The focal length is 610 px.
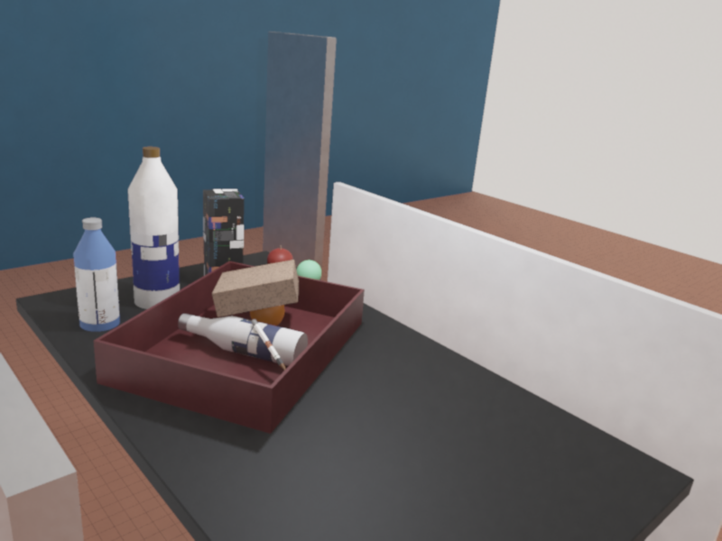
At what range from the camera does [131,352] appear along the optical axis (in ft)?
2.997

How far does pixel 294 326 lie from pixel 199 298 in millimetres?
193

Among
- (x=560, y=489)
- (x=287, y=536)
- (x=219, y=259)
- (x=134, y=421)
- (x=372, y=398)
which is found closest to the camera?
(x=287, y=536)

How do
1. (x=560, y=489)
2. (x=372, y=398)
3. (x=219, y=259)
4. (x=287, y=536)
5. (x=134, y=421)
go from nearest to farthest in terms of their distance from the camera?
(x=287, y=536) → (x=560, y=489) → (x=134, y=421) → (x=372, y=398) → (x=219, y=259)

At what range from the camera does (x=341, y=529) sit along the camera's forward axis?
71.7 centimetres

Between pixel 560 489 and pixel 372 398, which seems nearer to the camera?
pixel 560 489

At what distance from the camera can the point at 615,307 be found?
113.5cm

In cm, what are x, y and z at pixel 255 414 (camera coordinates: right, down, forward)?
(-14.9, 20.4, 87.3)

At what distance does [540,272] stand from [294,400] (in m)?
0.586

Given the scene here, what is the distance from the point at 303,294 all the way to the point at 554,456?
58.2cm

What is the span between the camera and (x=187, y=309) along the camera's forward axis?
3.796 ft

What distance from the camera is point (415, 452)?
0.863 m

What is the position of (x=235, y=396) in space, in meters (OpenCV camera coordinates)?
(-0.179, 0.179, 0.875)

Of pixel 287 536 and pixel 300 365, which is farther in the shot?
pixel 300 365

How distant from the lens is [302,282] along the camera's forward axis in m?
1.240

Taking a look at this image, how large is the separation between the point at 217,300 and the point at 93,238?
243mm

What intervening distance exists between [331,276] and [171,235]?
651mm

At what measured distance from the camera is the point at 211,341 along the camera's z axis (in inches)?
43.63

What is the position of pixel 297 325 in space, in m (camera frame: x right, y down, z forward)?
(-0.124, 0.108, 1.193)

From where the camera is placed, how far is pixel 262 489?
2.525 feet

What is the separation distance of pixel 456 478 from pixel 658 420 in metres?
0.507

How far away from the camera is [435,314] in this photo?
1485mm

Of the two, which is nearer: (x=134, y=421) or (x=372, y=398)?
(x=134, y=421)
